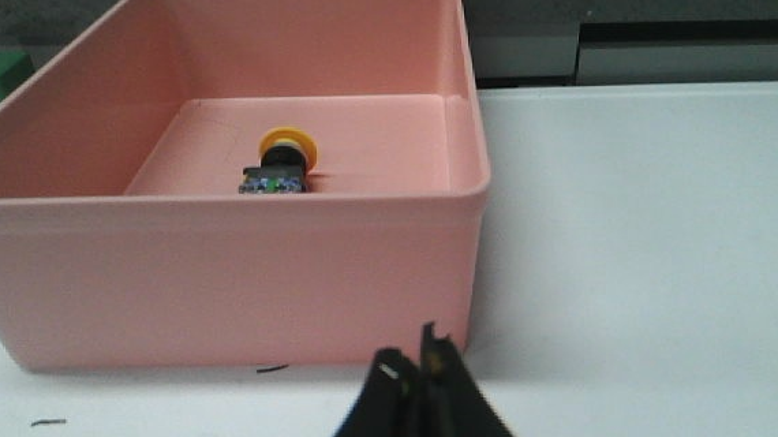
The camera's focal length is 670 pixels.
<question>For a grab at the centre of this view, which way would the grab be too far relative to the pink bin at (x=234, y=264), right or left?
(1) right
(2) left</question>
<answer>(1) right</answer>
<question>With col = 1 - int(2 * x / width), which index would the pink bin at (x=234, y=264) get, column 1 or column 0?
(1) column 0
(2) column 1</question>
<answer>(2) column 1</answer>
